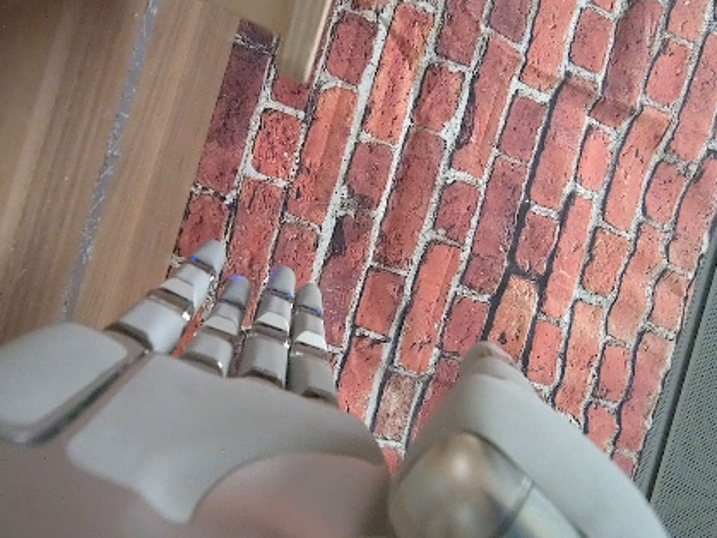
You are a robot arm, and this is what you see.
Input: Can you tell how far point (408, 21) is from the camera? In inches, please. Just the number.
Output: 22.7
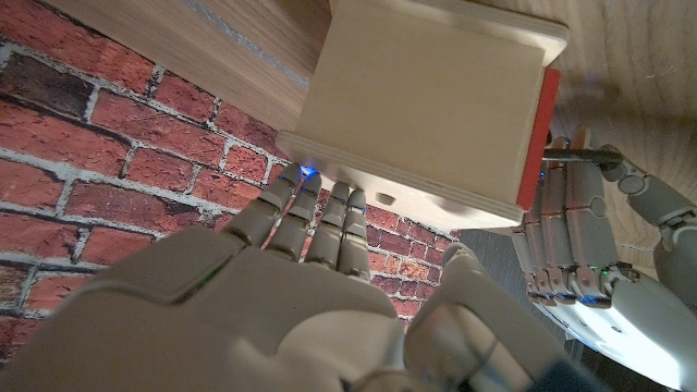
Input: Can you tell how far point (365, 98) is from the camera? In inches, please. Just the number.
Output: 5.2
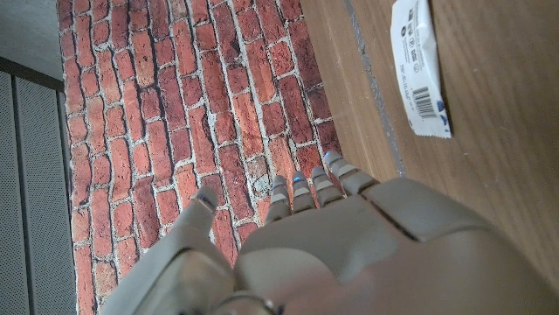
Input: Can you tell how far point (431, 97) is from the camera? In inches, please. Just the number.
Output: 6.2
